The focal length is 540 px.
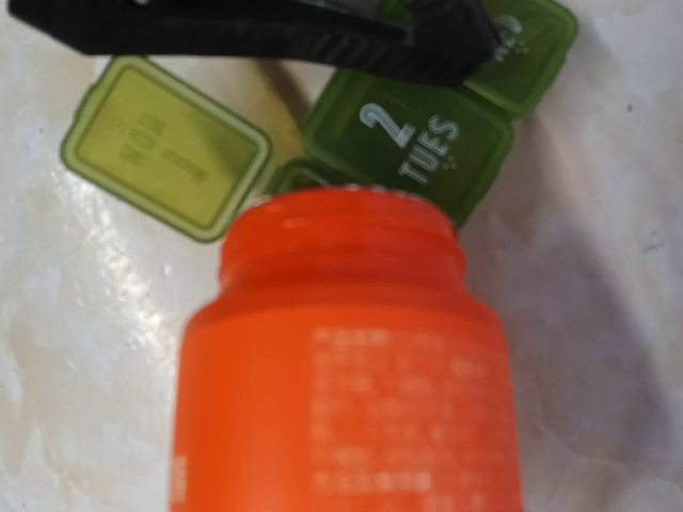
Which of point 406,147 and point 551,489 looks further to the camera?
point 551,489

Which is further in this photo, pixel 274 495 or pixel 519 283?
pixel 519 283

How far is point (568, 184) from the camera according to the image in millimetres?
132

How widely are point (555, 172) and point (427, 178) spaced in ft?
0.142

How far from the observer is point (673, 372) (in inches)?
5.10

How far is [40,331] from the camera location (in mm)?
147

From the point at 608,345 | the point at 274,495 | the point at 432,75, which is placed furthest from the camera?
the point at 608,345

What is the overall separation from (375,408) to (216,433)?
19 mm

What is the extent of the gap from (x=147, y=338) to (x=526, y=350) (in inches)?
3.97

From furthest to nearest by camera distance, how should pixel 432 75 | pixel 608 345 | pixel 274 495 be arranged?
pixel 608 345 → pixel 432 75 → pixel 274 495

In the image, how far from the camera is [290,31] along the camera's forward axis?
0.314 feet

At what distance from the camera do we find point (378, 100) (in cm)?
11.1

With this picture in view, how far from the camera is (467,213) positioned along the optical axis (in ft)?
0.369

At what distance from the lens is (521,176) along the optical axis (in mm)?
134

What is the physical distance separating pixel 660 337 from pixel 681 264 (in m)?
0.020

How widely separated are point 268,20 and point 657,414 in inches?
5.32

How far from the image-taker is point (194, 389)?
0.220ft

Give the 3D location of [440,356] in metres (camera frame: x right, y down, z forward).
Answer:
(0.012, 0.012, 0.062)

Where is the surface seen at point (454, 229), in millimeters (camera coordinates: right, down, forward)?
(18, -4, 84)

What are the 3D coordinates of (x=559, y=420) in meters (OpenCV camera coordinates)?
(0.058, 0.043, 0.133)

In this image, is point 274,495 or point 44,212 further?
point 44,212

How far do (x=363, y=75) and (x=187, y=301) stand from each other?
7.5cm

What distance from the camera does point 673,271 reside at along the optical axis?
0.129 m
